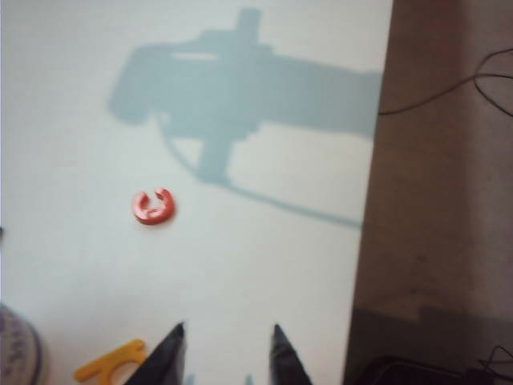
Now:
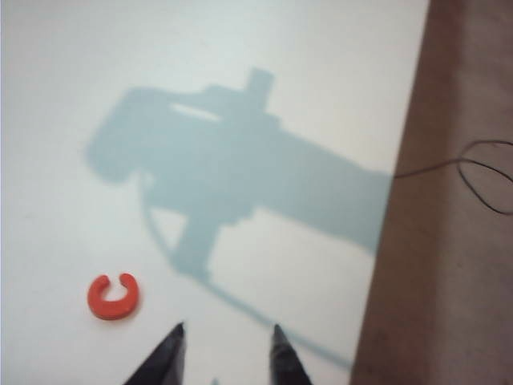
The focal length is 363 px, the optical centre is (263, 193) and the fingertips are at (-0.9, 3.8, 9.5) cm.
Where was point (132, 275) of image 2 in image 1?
[166, 189]
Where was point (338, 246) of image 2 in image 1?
[339, 139]
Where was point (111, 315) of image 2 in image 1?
[153, 221]
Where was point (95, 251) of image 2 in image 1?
[132, 176]
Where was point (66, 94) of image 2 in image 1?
[81, 62]
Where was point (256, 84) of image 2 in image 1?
[245, 21]
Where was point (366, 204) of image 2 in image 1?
[361, 101]
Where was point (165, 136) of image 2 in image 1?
[172, 81]
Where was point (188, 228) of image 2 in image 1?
[205, 149]
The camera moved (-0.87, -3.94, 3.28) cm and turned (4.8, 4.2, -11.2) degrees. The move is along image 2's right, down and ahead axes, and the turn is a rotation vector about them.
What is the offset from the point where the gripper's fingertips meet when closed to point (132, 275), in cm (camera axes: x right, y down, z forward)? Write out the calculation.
In image 1: (166, 189)
Lens distortion: small
With the camera's turn undone = (166, 189) rotated by (-4.8, -4.2, 11.2) degrees = (137, 198)
Parallax in y = 198 − 275 = -77 px
Pixels from centre = 198 − 193 = 5 px
Depth = (focal length × move down − pixels from centre × move ahead) ÷ parallax = (363 × (-3.94) − 5 × 3.28) ÷ (-77) = (-1430.22 − 16.4) ÷ (-77) = -1446.62 ÷ (-77) = 18.8 cm
Right of the camera = (x − centre x) × depth ÷ focal length = (132 − 263) × 18.8 ÷ 363 = -6.8 cm
Down from the camera = (y − centre y) × depth ÷ focal length = (275 − 193) × 18.8 ÷ 363 = 4.2 cm
From the fingertips = (right, down, depth) − fingertips = (-6.8, 4.2, 18.8) − (-0.9, 3.8, 9.5) = (-5.9, 0.4, 9.3) cm
Between the fingers? no
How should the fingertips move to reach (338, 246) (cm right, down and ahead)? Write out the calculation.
In image 1: (339, 139)
Lens distortion: small
With the camera's turn undone = (339, 139) rotated by (-4.8, -4.2, 11.2) degrees = (317, 183)
Parallax in y = 183 − 246 = -63 px
Pixels from centre = 183 − 193 = -10 px
Depth = (focal length × move down − pixels from centre × move ahead) ÷ parallax = (363 × (-3.94) − (-10) × 3.28) ÷ (-63) = (-1430.22 − (-32.8)) ÷ (-63) = -1397.42 ÷ (-63) = 22.2 cm
Right of the camera = (x − centre x) × depth ÷ focal length = (338 − 263) × 22.2 ÷ 363 = 4.6 cm
Down from the camera = (y − centre y) × depth ÷ focal length = (246 − 193) × 22.2 ÷ 363 = 3.2 cm
From the fingertips = (right, down, depth) − fingertips = (4.6, 3.2, 22.2) − (-0.9, 3.8, 9.5) = (5.5, -0.6, 12.7) cm
Between the fingers? no
